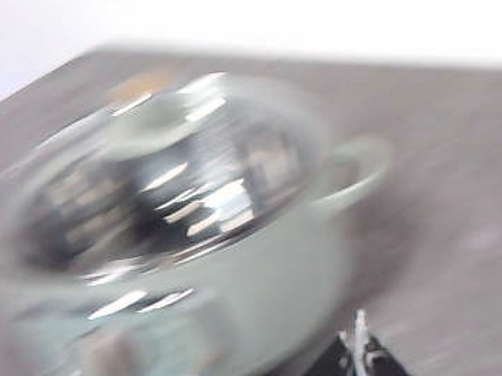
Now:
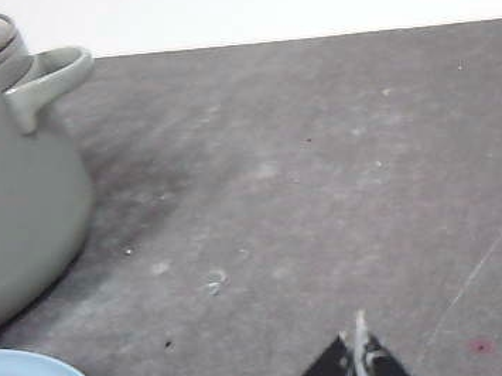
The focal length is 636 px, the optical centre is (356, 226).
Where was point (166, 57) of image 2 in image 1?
[398, 68]
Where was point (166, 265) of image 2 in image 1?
[402, 324]
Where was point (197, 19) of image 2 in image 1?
[432, 36]
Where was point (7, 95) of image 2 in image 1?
[311, 206]
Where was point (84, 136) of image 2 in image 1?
hidden
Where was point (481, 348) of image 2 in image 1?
out of view
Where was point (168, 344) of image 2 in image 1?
out of view
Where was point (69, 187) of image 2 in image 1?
[339, 260]
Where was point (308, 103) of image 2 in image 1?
out of view
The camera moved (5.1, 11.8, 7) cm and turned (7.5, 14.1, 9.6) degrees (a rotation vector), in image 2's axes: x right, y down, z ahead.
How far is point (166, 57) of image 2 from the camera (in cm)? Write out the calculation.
Same point in image 1: (398, 68)
Lens distortion: small
With the camera's turn undone = (398, 68) rotated by (-7.5, -14.1, -9.6) degrees = (221, 160)
Disparity in y = 160 - 57 = 103 px
Pixels from centre = 160 - 226 = -66 px
Depth = (focal length · move down - pixels from centre · move ahead) / disparity = (636 · 11.8 - (-66) · 7) / 103 = (7504.8 - (-462)) / 103 = 7966.8 / 103 = 77.3 cm
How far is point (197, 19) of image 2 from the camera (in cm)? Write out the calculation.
Same point in image 1: (432, 36)
Lens distortion: small
With the camera's turn undone = (432, 36) rotated by (-7.5, -14.1, -9.6) degrees = (250, 126)
Disparity in y = 126 - 19 = 107 px
Pixels from centre = 126 - 226 = -100 px
Depth = (focal length · move down - pixels from centre · move ahead) / disparity = (636 · 11.8 - (-100) · 7) / 107 = (7504.8 - (-700)) / 107 = 8204.8 / 107 = 76.7 cm
